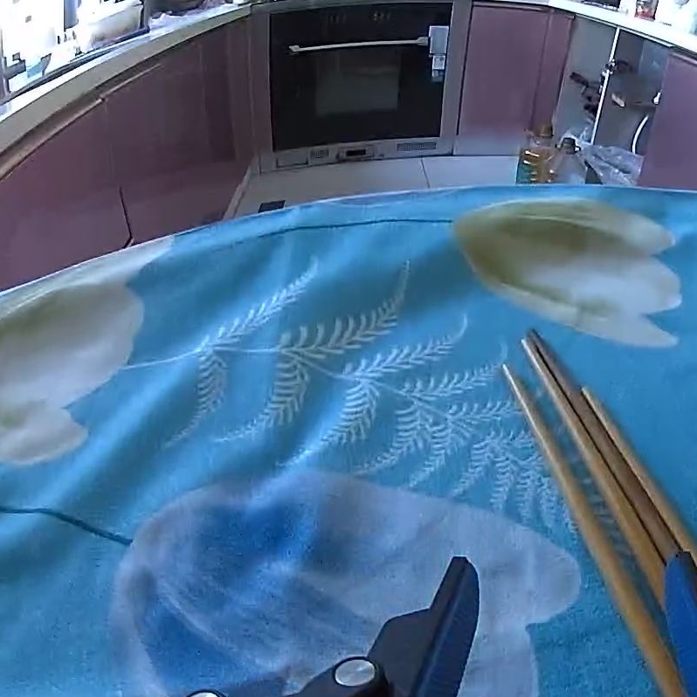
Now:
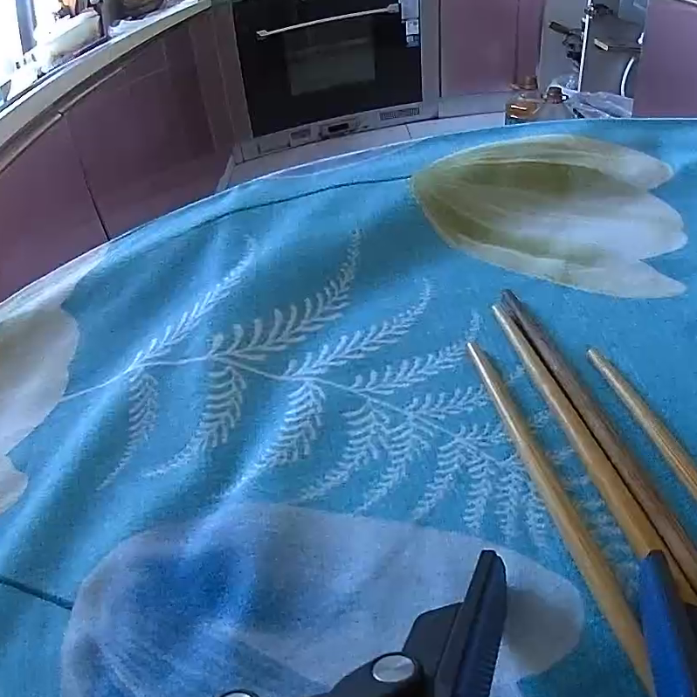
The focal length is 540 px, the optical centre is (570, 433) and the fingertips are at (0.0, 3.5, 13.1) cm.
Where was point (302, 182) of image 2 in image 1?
[357, 212]
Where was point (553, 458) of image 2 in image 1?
[567, 461]
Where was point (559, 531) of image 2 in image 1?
[566, 517]
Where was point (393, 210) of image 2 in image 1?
[437, 248]
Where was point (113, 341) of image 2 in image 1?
[179, 324]
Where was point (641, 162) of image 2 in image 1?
[648, 228]
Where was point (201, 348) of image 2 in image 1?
[269, 342]
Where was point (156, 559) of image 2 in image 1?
[222, 508]
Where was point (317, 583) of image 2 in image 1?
[368, 539]
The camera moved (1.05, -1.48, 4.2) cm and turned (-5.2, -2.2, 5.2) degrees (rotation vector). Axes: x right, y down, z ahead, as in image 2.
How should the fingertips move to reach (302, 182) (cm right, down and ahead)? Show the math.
In image 1: (357, 212)
Lens distortion: too large to triangulate
Depth ~ 22.2 cm
Right of the camera ~ -13.3 cm
Down from the camera ~ -12.4 cm
From the fingertips = (right, down, depth) - fingertips = (-13.3, -12.4, 22.2) - (0.0, 3.5, 13.1) = (-13.3, -15.9, 9.1) cm
Would closing now pinch that exact spot? no
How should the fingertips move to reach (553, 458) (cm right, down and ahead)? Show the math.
In image 1: (567, 461)
Lens distortion: small
With the camera's turn undone = (567, 461) rotated by (5.2, 2.2, -5.2) degrees = (588, 411)
Disparity in y = 411 - 458 = -47 px
Pixels from centre = 411 - 433 = -22 px
Depth = (focal length * move down - pixels from centre * move ahead) / disparity = (540 * (-1.48) - (-22) * 4.2) / (-47) = (-799.2 - (-92.4)) / (-47) = -706.8 / (-47) = 15.0 cm
Right of the camera = (x - centre x) * depth / focal length = (553 - 570) * 15.0 / 540 = -0.5 cm
Down from the camera = (y - centre y) * depth / focal length = (458 - 433) * 15.0 / 540 = 0.7 cm
From the fingertips = (right, down, depth) - fingertips = (-0.5, 0.7, 15.0) - (0.0, 3.5, 13.1) = (-0.5, -2.8, 1.9) cm
Would closing now pinch that exact spot? no
